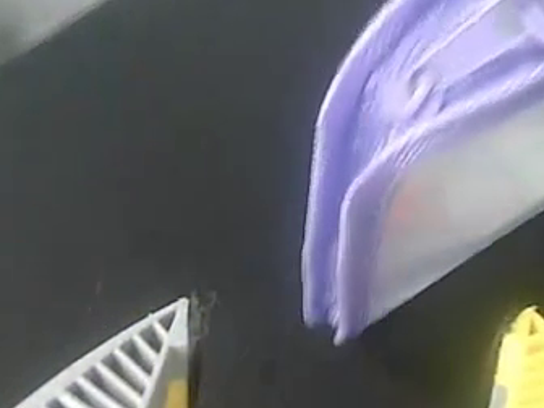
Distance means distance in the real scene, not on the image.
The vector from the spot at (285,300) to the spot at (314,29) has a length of 21 centimeters.
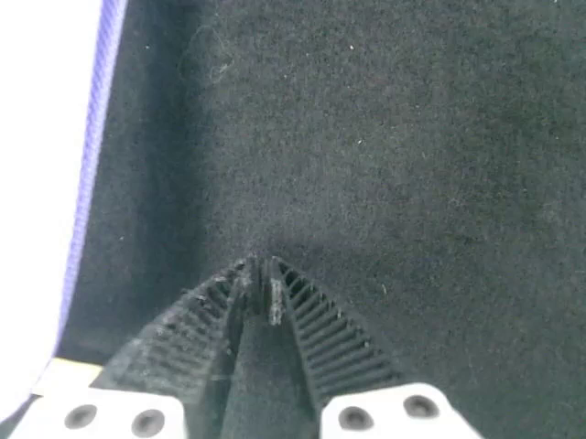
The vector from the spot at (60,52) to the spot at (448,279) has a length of 16 centimeters.
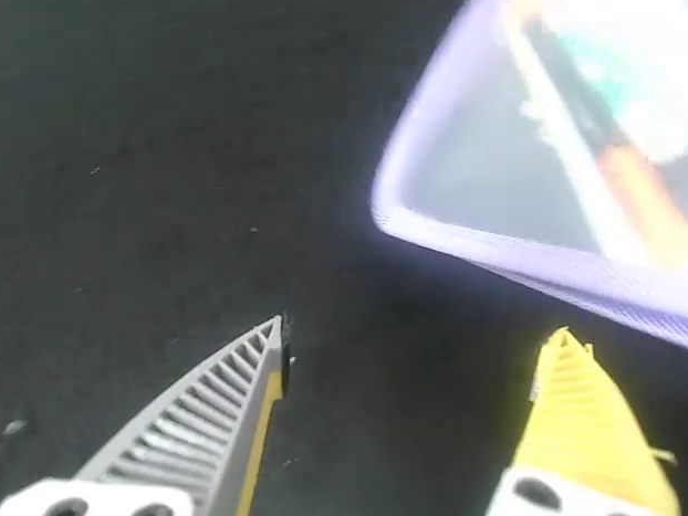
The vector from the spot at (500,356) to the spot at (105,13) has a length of 30 centimeters.
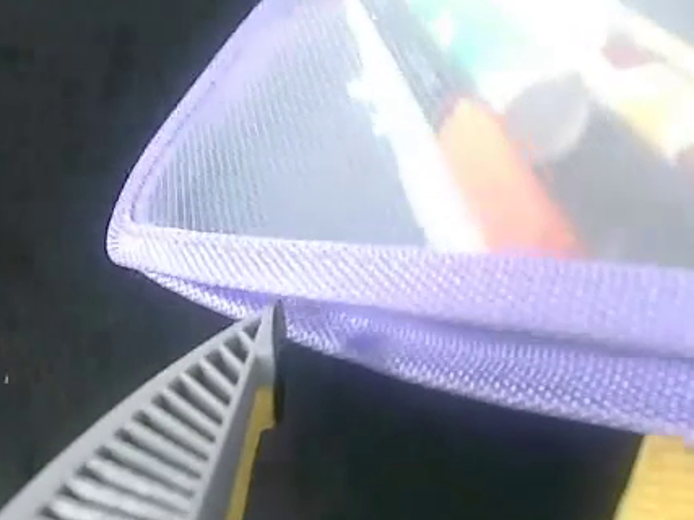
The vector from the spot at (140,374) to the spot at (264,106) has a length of 8 centimeters.
